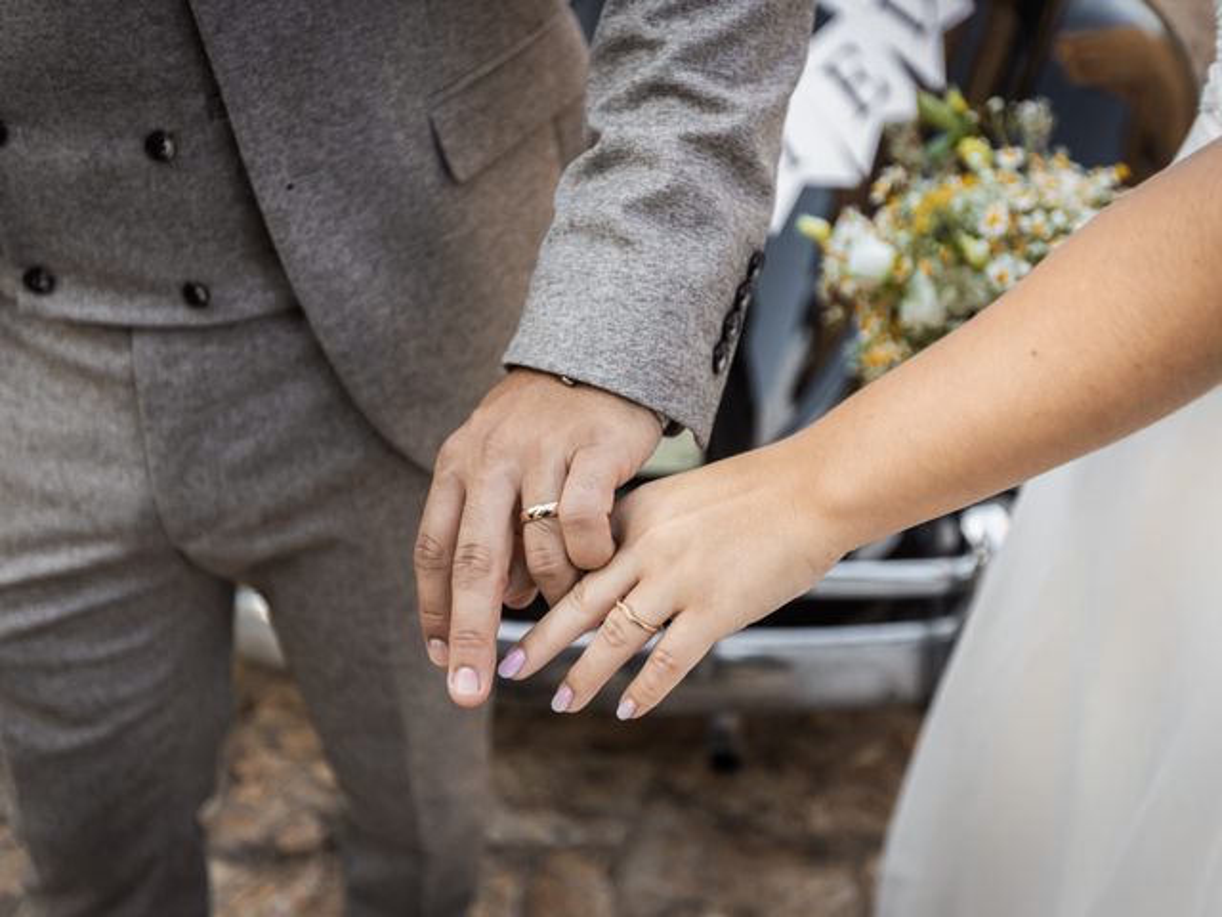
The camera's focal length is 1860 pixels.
the depth at the jacket pocket? Round it. Tell me briefly.
The jacket pocket sits 1.2 meters from the camera.
For the bridal bouquet and point <2, 386>, whose distance to the camera is larger? Answer in a sentence.
Of the two, the bridal bouquet and point <2, 386>, the farther is the bridal bouquet.
Estimate how far from the lens point <205, 298> is. Round it. Answer in a sentence.
The estimated depth of point <205, 298> from the camera is 1.2 meters.
Estimate the distance between the camera and point <153, 560>. Round it. Tell me briefly.
Point <153, 560> appears at a camera distance of 1.2 meters.
Is point <180, 736> in excess of 3 meters from the lens?
no
What's the spatial distance between the jacket pocket @ <510, 98> and the bridal bouquet @ <951, 224>? Round it. Answer in a sentence.
In the real scene, the jacket pocket @ <510, 98> and the bridal bouquet @ <951, 224> are separated by 0.4 meters, point to point.
Estimate the distance that separates point <180, 736> and point <205, 298>. Round it. Answer in a sentence.
Point <205, 298> lies at a distance from point <180, 736> of about 0.3 meters.
